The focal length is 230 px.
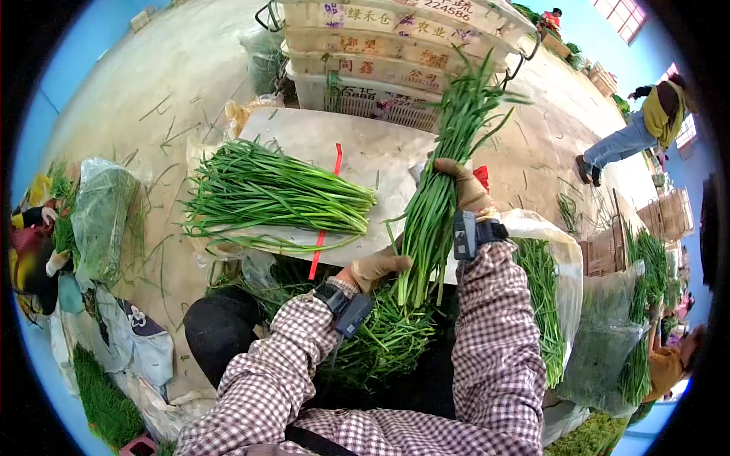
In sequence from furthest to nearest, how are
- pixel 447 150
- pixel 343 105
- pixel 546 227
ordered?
pixel 343 105 > pixel 546 227 > pixel 447 150

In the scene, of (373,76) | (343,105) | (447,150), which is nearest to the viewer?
(447,150)

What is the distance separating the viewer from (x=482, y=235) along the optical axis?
1.039ft

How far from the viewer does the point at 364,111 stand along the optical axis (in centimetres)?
75.9

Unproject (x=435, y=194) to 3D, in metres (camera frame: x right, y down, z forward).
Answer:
(0.114, -0.063, 0.357)

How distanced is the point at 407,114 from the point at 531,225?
1.816 ft

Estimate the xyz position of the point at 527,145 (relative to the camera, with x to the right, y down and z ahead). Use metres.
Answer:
(1.054, -0.566, 1.152)

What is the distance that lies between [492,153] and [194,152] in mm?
1337

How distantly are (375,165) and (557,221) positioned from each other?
48.33 inches

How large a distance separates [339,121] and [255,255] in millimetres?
428

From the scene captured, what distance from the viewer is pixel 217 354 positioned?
1.024 feet

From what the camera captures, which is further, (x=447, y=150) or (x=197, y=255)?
(x=197, y=255)

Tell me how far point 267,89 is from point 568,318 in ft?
4.99

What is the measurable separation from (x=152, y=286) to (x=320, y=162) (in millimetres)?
939

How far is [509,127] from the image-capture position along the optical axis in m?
1.14

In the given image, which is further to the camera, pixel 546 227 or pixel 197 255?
pixel 197 255

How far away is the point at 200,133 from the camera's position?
87.2 centimetres

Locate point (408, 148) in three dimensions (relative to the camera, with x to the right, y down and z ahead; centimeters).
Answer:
(12.3, -23.2, 59.9)

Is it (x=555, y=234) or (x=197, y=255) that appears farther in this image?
(x=197, y=255)

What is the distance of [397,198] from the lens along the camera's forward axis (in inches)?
21.64

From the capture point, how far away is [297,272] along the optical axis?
610mm

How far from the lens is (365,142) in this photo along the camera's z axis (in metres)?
0.59

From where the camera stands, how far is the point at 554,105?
1.40 m
